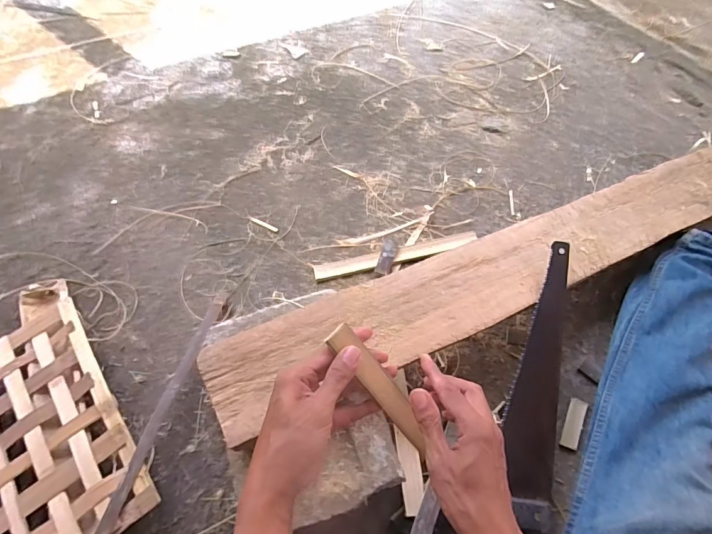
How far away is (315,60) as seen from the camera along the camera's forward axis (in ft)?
3.251

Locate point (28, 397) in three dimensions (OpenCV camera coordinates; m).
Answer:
(-0.471, 0.190, 0.645)

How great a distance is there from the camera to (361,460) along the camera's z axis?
0.527m

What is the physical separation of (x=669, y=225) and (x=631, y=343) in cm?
23.0

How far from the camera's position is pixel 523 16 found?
103.9 cm

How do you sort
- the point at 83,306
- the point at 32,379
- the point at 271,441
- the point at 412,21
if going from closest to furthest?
the point at 271,441, the point at 32,379, the point at 83,306, the point at 412,21

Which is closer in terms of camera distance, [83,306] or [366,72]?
[83,306]

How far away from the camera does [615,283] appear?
70.5 centimetres

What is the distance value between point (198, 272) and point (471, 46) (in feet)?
2.659

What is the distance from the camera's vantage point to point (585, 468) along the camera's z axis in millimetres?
467

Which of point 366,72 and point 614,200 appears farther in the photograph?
point 366,72

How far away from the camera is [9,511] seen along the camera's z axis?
589 millimetres

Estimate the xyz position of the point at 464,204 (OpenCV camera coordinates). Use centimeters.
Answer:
(21.4, -12.2, 80.3)

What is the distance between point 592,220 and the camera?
0.657 m

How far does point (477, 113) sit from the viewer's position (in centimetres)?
90.0

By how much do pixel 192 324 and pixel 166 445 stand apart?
0.185 meters

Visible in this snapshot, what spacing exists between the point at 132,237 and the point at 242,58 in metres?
0.507

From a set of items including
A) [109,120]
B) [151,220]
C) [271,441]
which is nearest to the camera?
[271,441]

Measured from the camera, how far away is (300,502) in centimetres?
51.4

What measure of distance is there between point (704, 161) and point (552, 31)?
508 mm

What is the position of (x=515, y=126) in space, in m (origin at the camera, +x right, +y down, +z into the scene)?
(0.342, -0.300, 0.871)

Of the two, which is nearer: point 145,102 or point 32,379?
point 32,379

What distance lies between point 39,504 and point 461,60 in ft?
3.637
